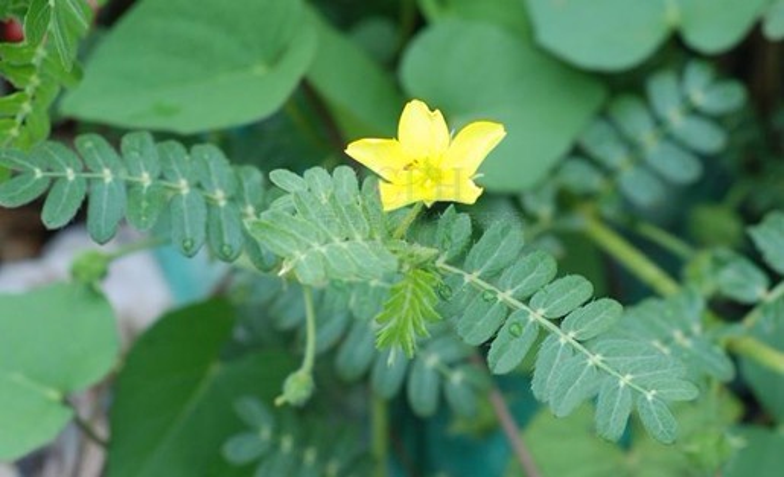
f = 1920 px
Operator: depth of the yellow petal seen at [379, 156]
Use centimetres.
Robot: 27.8 centimetres
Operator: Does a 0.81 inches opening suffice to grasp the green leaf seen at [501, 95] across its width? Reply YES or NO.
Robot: NO
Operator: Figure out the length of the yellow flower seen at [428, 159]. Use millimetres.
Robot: 23 millimetres
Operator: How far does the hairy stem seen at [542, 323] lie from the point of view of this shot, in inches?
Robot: 11.2 inches
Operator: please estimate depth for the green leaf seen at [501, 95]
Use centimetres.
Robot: 40.5 centimetres
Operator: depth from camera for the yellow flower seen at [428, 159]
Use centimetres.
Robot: 27.7 centimetres
